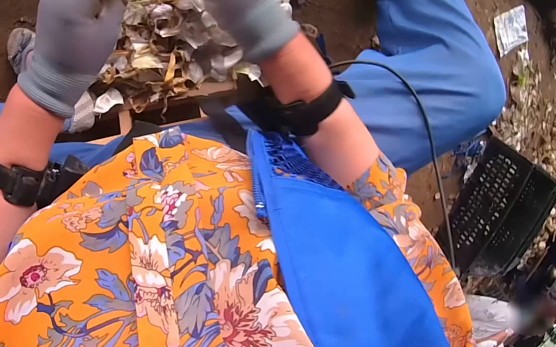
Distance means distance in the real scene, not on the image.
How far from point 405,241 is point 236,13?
0.738ft

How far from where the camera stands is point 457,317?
18.0 cm

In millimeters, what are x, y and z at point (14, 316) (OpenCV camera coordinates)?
(-133, 81, 110)

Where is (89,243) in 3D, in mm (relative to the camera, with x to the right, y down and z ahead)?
(-98, 40, 144)

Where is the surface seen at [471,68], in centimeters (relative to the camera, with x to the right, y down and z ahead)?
(26.5, -12.9, 34.5)

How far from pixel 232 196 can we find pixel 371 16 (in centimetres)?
62.2

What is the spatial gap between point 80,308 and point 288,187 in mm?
132

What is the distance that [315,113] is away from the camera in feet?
0.915

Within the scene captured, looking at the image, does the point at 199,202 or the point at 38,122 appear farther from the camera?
the point at 38,122

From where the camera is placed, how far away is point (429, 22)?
38.4 cm

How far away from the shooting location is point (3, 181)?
0.190m

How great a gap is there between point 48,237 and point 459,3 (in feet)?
1.816

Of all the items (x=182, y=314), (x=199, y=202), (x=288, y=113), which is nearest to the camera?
(x=182, y=314)

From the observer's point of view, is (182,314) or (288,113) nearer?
(182,314)

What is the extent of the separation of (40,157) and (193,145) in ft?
0.447

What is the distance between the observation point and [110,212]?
0.499 ft

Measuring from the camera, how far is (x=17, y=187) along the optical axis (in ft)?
0.648

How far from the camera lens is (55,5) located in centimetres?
15.8

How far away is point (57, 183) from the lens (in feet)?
0.788

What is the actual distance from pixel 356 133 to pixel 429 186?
0.795m

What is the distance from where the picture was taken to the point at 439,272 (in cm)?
21.1

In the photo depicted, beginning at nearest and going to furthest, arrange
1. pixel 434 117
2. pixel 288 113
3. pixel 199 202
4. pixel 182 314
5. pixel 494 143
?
pixel 182 314 → pixel 199 202 → pixel 288 113 → pixel 434 117 → pixel 494 143

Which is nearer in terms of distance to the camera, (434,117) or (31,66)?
(31,66)
